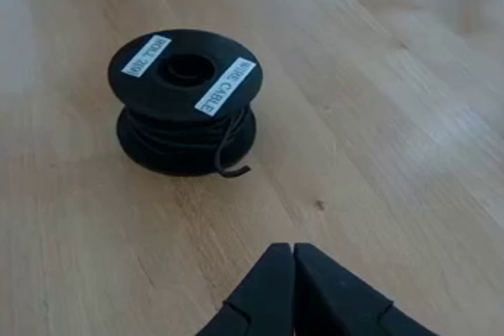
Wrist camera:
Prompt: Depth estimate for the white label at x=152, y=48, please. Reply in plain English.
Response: About 21.8 cm.

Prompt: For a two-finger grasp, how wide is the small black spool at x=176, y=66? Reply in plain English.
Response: 5.1 cm, roughly.

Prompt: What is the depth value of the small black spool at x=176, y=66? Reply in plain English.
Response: I'd estimate 21.6 cm.

